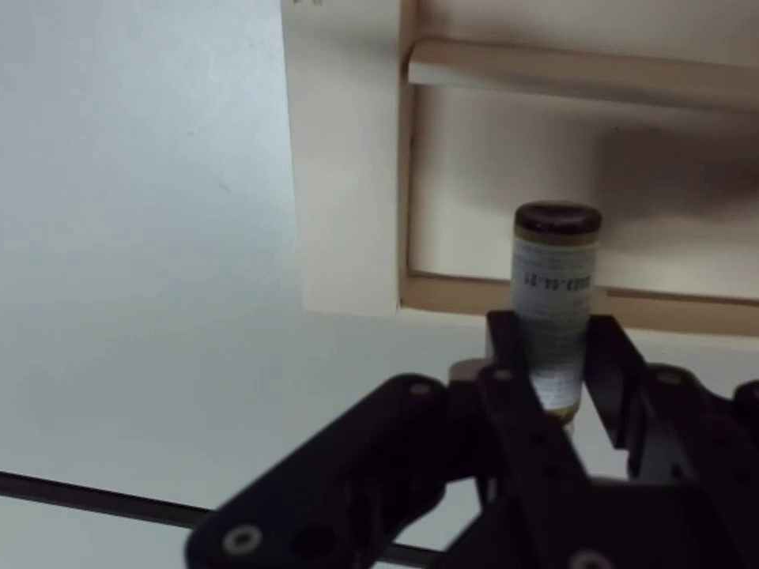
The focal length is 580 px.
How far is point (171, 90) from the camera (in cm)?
20.4
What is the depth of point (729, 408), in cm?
12.5
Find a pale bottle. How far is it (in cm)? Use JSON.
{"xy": [555, 273], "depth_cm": 15.7}
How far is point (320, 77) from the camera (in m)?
0.176
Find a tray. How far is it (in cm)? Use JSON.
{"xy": [348, 197], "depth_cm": 19.7}
